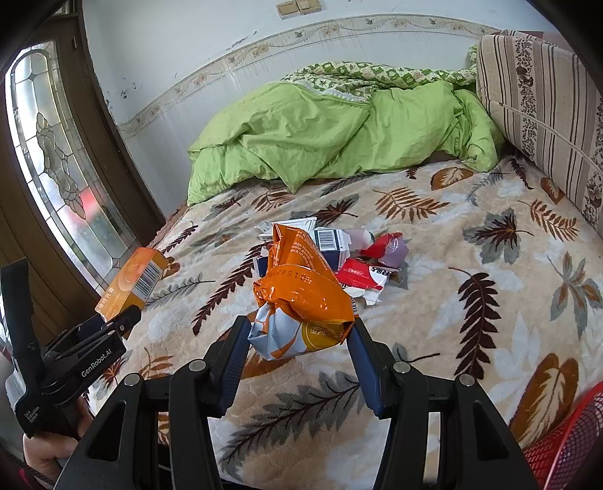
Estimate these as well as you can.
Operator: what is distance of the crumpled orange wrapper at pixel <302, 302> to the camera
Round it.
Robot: 11 cm
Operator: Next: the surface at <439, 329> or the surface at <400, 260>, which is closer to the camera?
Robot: the surface at <439, 329>
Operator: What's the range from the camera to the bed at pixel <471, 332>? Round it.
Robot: 20 cm
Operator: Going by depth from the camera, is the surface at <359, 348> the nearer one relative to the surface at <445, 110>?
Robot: yes
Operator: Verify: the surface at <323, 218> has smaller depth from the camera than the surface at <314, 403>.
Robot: no
